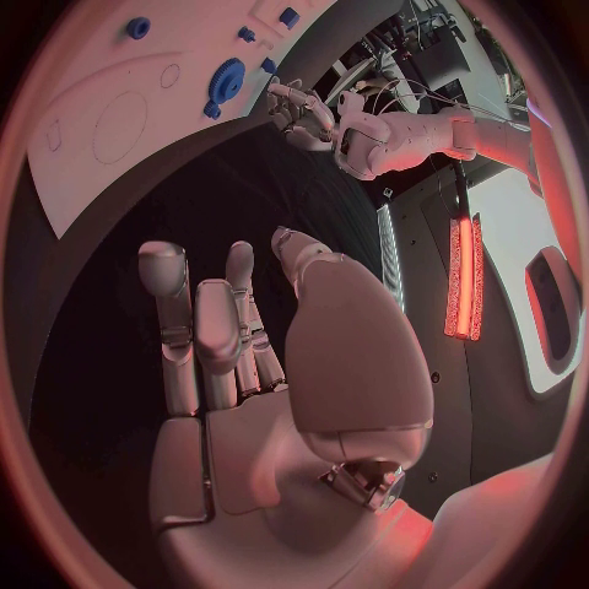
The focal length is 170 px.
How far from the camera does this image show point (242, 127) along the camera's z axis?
34.3 cm

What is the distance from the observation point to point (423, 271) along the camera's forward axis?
1487 millimetres

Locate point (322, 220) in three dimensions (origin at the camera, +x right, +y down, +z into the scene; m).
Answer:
(0.250, -0.460, 1.221)

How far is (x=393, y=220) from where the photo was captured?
7.390ft

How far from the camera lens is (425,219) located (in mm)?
1685

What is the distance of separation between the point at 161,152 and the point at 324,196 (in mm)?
1367

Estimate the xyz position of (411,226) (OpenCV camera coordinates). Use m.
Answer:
(1.691, -0.758, 1.868)

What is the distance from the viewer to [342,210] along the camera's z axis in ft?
5.033

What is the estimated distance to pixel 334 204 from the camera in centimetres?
143.3

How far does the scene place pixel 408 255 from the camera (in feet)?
5.782

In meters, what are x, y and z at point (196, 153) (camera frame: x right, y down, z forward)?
(-0.188, -0.228, 0.258)

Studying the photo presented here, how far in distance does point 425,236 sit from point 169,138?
2388 mm

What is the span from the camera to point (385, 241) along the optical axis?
86.92 inches

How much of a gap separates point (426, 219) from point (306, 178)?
1.745 meters

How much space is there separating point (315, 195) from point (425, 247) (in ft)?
4.792

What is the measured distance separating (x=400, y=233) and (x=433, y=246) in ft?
1.978

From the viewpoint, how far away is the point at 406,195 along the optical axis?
7.055ft
